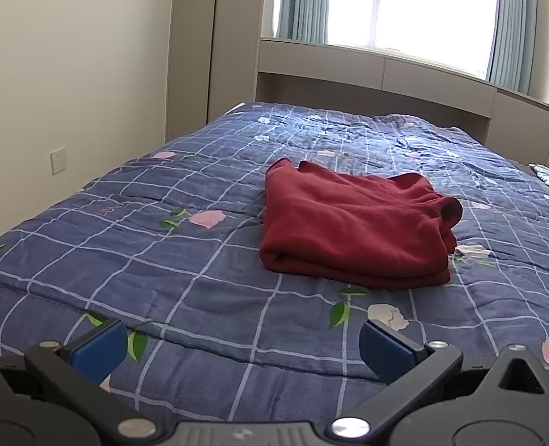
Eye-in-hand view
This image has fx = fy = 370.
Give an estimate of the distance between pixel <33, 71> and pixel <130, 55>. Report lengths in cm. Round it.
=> Just about 65 centimeters.
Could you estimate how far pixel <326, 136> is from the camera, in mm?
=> It's roughly 958 millimeters from the lens.
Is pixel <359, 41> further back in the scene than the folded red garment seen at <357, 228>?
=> yes
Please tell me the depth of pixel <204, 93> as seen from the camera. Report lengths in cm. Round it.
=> Roughly 201 centimeters from the viewpoint.
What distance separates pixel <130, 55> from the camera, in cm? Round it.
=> Estimated at 157 centimeters.
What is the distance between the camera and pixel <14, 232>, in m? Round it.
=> Its depth is about 0.34 meters.
